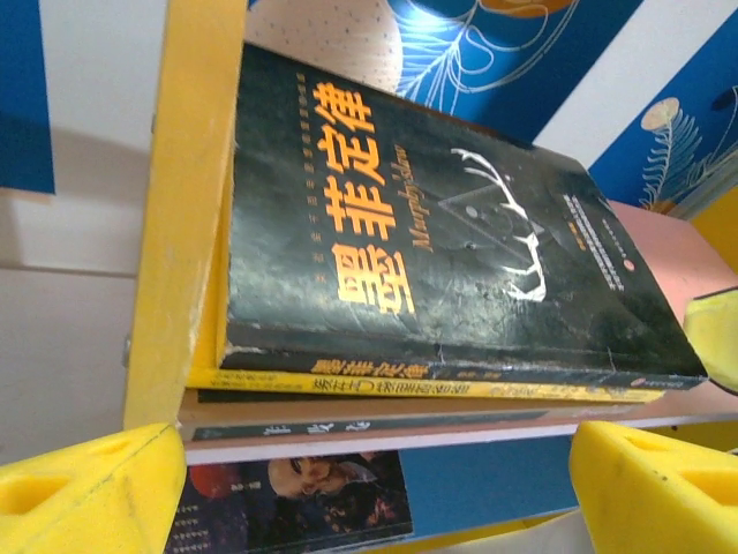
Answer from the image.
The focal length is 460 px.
[request] Work out how far the gold title located at 422,231 is from the camera's viewpoint. Use centimetres. Use a full sentence.
[reply] In camera coordinates, the gold title located at 422,231 has a depth of 17.4 centimeters.
[request] For the point at 140,297 and the point at 7,316, which is farther from the camera? Use a full sentence.
[reply] Looking at the point at 140,297 and the point at 7,316, the one further back is the point at 7,316.
[request] Figure out whether the point at 646,508 or the point at 138,81 is nearer the camera. Use a full sentence.
[reply] The nearer to the camera, of the point at 138,81 and the point at 646,508, is the point at 646,508.
[request] Along the viewing direction, how far away is the point at 25,316, in centimetres? Use a full sentence.
[reply] The depth of the point at 25,316 is 52.7 centimeters.
[request] What's the distance from my viewpoint to the point at 49,147, in centimetres? Use a full sentence.
[reply] Judging by eye, the point at 49,147 is 45.6 centimeters from the camera.
[request] What's the camera depth reading for the point at 349,195, in centimetres? Use a full sentence.
[reply] Looking through the camera, the point at 349,195 is about 16.7 centimeters away.
